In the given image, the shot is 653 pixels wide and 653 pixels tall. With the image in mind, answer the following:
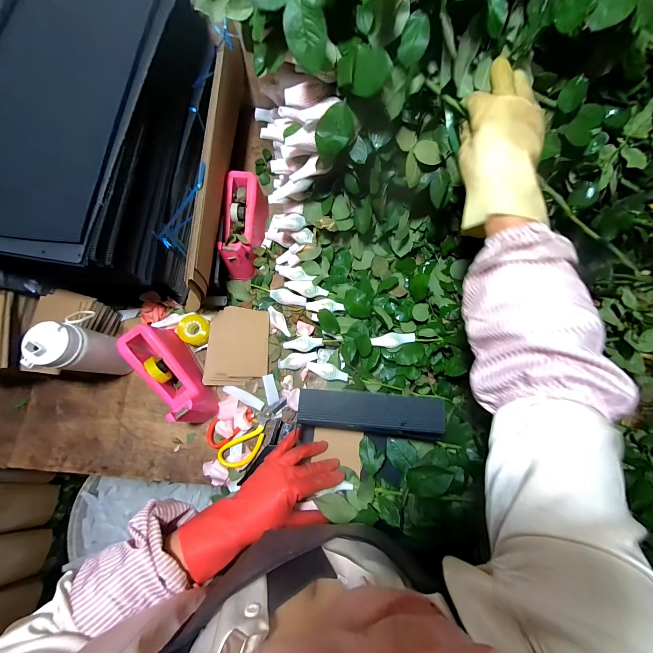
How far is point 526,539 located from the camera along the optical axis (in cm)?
20.4

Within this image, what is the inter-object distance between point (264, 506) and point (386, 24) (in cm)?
60.8

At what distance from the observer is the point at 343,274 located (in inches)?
23.08

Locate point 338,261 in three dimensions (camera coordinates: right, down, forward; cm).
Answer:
(2.6, -13.6, 59.2)

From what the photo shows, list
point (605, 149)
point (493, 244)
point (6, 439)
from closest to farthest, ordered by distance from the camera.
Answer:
point (493, 244) < point (605, 149) < point (6, 439)

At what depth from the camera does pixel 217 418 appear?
1.882 feet

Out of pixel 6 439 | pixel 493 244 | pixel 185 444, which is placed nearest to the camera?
pixel 493 244

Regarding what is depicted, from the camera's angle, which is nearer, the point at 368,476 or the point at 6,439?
the point at 368,476

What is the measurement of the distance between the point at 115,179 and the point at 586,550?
0.625 m

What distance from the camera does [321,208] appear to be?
52.6cm

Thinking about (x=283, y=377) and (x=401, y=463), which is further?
(x=283, y=377)

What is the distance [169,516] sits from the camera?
0.364 meters

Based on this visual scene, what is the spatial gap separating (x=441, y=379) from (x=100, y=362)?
704mm

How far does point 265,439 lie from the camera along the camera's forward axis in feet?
1.877

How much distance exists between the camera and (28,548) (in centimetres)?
94.7

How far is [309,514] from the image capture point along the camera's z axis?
0.393 meters

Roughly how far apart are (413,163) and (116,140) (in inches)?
16.96

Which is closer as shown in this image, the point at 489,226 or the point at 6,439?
the point at 489,226

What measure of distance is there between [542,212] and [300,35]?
1.104 ft

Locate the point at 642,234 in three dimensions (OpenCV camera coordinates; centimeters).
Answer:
(57.5, -16.8, 51.7)

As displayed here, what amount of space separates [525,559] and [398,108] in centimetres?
47.9

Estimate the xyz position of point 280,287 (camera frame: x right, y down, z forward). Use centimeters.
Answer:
(-10.5, -8.9, 64.0)

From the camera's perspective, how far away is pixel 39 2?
0.470 m
